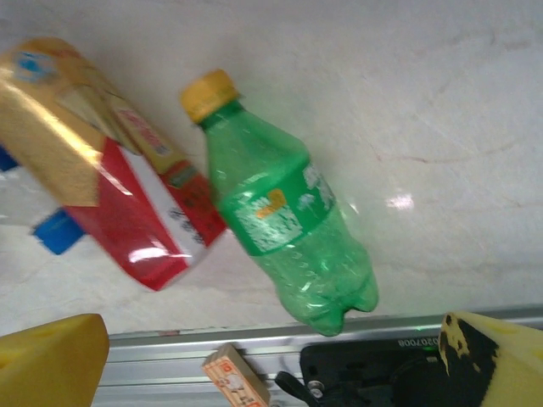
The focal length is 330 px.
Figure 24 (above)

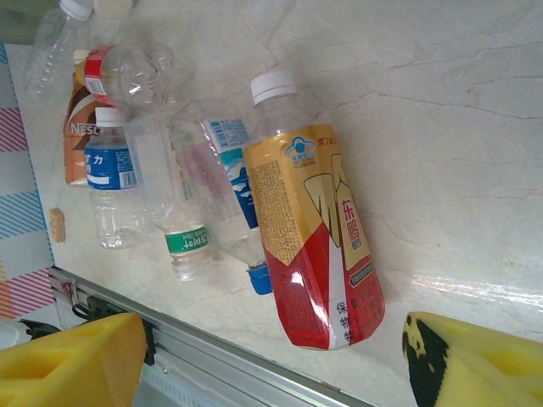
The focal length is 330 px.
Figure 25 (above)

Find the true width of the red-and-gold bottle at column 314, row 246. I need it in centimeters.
6.3 cm
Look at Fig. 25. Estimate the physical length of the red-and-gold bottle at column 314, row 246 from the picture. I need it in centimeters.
18.2 cm
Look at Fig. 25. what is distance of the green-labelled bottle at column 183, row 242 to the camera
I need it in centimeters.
31.8 cm
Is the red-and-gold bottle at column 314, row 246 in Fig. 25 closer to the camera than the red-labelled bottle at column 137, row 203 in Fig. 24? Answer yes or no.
No
